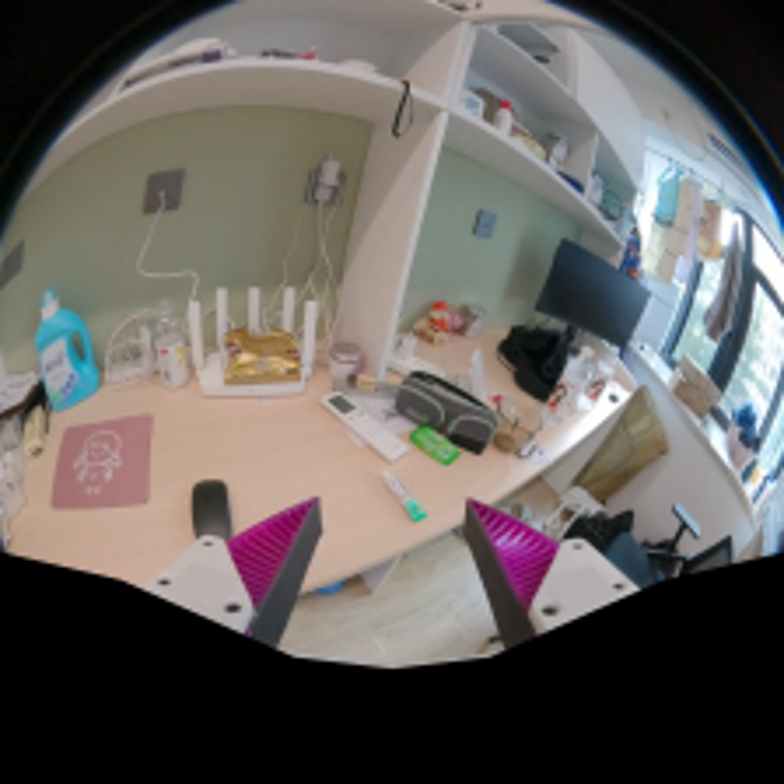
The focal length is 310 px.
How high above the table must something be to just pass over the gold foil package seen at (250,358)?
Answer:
11.3 centimetres
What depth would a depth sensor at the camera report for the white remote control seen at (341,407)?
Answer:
57.8 centimetres
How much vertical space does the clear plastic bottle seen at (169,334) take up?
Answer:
17.4 centimetres
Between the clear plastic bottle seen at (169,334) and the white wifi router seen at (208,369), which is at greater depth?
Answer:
the white wifi router
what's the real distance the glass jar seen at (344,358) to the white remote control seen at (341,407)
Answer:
11.9 centimetres
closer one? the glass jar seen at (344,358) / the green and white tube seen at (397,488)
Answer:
the green and white tube
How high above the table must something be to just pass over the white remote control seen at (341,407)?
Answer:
2.2 centimetres
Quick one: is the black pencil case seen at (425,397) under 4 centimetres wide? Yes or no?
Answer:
no
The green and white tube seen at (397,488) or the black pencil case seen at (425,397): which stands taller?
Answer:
the black pencil case
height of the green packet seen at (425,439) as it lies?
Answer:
2.4 centimetres
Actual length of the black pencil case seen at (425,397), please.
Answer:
19.0 centimetres
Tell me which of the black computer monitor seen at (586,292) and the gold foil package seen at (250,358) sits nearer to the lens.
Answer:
the gold foil package
